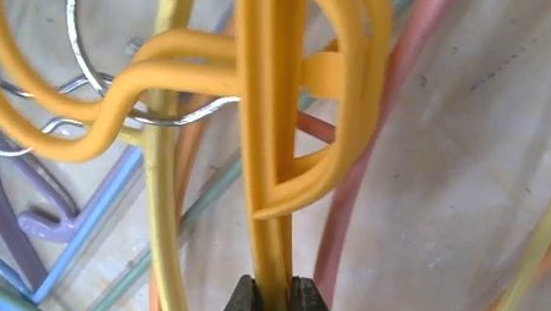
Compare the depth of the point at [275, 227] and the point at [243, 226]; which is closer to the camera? The point at [275, 227]
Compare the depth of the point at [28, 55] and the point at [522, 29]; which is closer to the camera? The point at [522, 29]
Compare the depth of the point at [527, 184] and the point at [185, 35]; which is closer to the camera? The point at [185, 35]
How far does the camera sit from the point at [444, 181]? Roughly 16.1 cm
